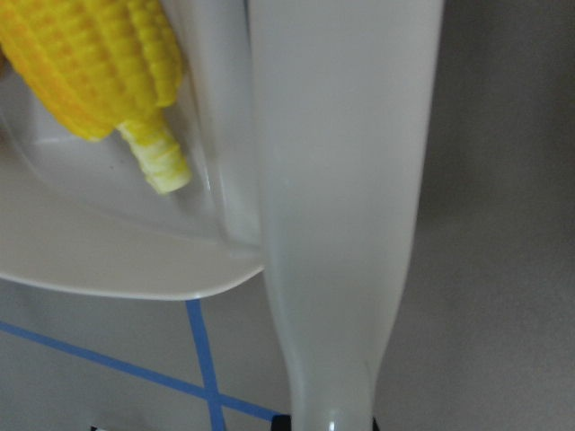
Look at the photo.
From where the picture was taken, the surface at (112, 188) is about 20.2 cm away.
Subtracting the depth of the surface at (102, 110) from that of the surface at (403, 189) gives -2.6 cm.
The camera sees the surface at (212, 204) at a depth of 18.3 cm.
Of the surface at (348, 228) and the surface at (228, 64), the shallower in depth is the surface at (348, 228).
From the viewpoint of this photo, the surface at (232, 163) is 16.4 cm away.
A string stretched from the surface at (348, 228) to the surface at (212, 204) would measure 9.0 cm.
